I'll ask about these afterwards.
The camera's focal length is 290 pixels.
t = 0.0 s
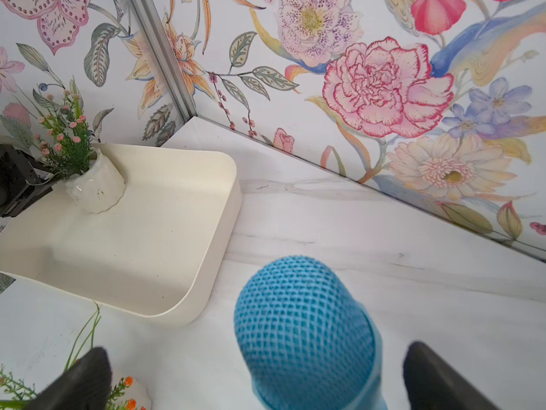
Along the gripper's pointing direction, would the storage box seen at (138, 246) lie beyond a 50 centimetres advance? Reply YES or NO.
NO
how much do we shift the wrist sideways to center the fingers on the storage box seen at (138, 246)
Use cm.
left: 19.8 centimetres
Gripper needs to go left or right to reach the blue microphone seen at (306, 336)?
right
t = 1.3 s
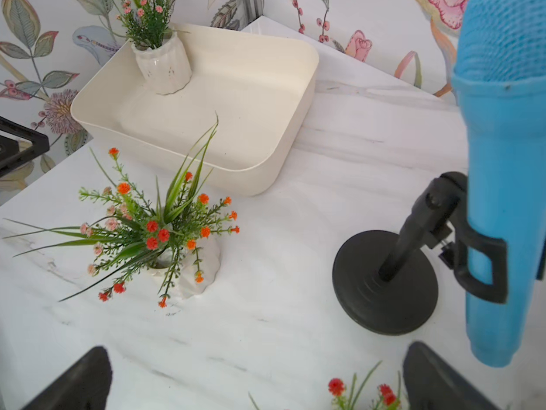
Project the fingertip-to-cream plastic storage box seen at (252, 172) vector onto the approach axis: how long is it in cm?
27.8 centimetres
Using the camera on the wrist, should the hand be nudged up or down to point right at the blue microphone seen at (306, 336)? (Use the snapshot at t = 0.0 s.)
up
